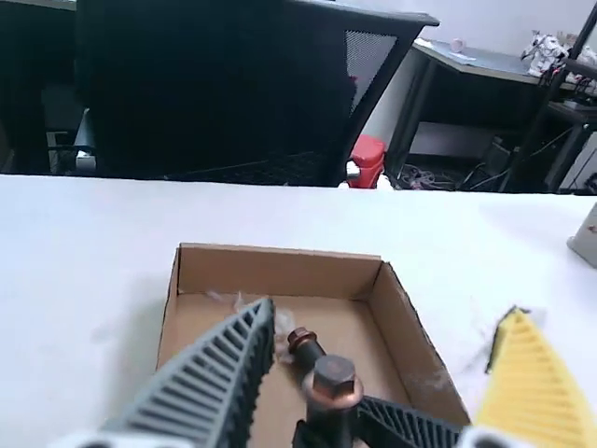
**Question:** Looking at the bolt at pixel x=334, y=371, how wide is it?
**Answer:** 0.5 inches.

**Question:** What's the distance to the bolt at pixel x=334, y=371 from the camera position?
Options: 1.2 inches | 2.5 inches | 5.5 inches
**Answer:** 5.5 inches

